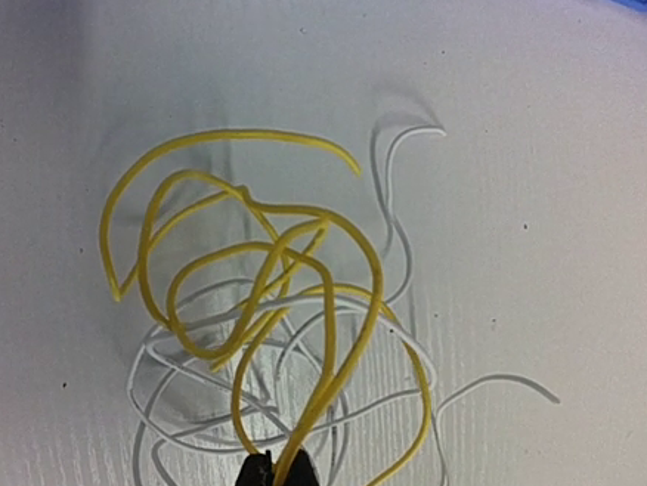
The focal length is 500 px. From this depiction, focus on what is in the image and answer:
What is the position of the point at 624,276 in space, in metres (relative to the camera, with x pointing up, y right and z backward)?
(-0.018, 0.147, -0.216)

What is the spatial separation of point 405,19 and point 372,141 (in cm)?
4.9

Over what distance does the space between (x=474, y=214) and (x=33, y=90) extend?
0.155 meters

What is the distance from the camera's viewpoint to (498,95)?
18.4 cm

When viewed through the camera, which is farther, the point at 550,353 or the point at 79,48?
the point at 550,353

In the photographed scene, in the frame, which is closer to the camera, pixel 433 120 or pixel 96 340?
pixel 96 340

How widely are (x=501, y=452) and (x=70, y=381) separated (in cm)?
16.7

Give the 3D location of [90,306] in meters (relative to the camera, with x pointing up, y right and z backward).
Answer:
(-0.019, -0.067, -0.135)

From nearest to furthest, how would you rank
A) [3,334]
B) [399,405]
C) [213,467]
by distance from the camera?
[3,334] < [213,467] < [399,405]

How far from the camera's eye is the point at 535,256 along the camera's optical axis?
0.193 m

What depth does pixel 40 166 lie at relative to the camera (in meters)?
0.128

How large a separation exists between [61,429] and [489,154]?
176mm

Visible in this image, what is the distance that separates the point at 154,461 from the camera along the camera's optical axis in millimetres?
142

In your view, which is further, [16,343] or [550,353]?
[550,353]

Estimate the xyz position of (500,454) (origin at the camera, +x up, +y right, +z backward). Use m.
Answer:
(-0.088, 0.075, -0.191)

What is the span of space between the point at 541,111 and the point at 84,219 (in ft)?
0.582

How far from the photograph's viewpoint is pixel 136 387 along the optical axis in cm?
14.0

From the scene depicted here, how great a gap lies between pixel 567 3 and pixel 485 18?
5.9cm

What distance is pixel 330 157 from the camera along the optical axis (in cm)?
16.0

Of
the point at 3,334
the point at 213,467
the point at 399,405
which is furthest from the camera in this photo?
the point at 399,405

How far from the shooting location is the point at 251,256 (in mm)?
151

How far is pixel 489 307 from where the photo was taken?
18.5cm

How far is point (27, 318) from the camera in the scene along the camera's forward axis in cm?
12.8
